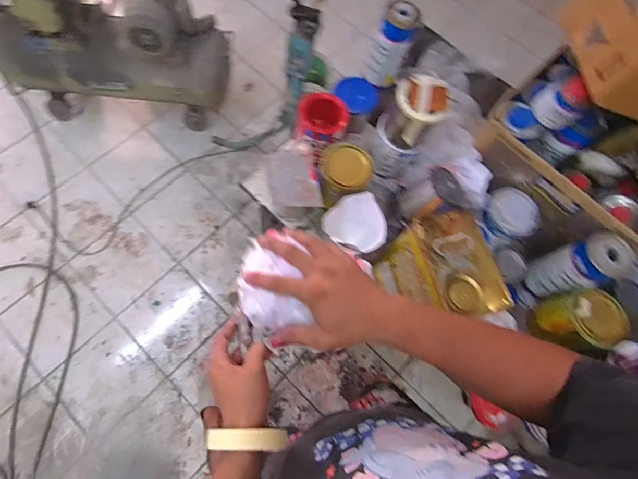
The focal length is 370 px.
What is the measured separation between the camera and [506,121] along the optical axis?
2.425 feet

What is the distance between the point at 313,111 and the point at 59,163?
137.5 cm

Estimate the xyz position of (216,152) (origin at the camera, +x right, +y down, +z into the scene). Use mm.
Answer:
(-477, -404, 1672)

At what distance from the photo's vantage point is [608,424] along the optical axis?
0.34 m

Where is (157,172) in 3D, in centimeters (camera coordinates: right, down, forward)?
(-72.9, -30.2, 162.0)

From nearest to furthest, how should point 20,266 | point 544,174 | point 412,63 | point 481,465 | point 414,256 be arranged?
point 481,465
point 414,256
point 544,174
point 412,63
point 20,266

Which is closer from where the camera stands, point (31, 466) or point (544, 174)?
point (544, 174)

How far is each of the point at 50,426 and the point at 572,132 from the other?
1759 millimetres

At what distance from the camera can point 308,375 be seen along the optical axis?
142.8 cm

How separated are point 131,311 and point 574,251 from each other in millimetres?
1422

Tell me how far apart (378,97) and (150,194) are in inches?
44.84

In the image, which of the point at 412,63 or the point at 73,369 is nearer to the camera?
the point at 412,63

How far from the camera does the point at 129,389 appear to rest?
132.7 centimetres

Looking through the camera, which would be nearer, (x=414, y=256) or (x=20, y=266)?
(x=414, y=256)

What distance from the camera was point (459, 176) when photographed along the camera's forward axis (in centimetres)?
79.5

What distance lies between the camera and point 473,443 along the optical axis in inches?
15.28

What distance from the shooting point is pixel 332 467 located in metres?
0.39

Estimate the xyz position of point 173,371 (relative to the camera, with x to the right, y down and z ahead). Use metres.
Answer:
(-0.544, 0.490, 1.367)

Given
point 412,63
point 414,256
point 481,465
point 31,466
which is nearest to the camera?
point 481,465

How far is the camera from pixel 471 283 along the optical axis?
0.58 m

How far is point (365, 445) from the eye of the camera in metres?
0.40

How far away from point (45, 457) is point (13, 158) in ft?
4.03

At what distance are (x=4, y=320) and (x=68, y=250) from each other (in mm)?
326
